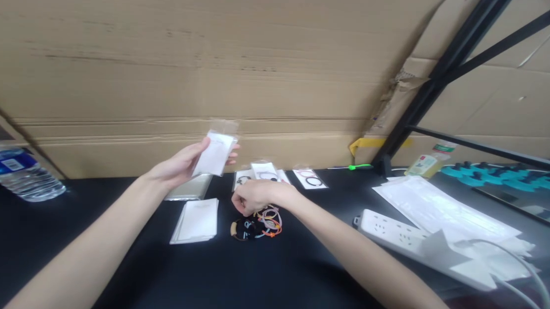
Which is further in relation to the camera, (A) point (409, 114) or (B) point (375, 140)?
(B) point (375, 140)

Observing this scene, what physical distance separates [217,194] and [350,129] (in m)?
0.484

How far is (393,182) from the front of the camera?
52.7 centimetres

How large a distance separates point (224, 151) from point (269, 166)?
9.10 inches

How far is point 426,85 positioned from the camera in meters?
0.411

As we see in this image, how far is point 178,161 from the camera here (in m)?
0.235

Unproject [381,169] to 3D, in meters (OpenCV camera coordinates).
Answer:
(0.384, 0.069, 0.592)

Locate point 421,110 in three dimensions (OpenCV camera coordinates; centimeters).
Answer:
(41.9, -16.9, 45.9)

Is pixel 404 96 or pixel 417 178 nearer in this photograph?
pixel 404 96

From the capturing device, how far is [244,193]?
0.296 meters

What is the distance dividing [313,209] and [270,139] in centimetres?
28.9

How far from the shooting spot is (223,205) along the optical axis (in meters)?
0.376

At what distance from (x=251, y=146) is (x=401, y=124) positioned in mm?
469

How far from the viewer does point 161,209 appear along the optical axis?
34.7cm

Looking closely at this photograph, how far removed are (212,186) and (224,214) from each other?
0.359ft

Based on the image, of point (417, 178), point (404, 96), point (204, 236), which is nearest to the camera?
point (204, 236)

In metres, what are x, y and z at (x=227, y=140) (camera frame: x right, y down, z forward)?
(-0.091, -0.036, 0.283)

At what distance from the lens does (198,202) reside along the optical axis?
373mm

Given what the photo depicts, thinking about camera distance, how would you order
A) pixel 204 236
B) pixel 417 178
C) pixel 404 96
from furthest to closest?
pixel 417 178, pixel 404 96, pixel 204 236

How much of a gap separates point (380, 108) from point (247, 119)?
41.8 centimetres

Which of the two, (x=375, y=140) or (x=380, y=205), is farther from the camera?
(x=375, y=140)

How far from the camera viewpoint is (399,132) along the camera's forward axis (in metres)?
0.509

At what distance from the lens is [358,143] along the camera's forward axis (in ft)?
1.801
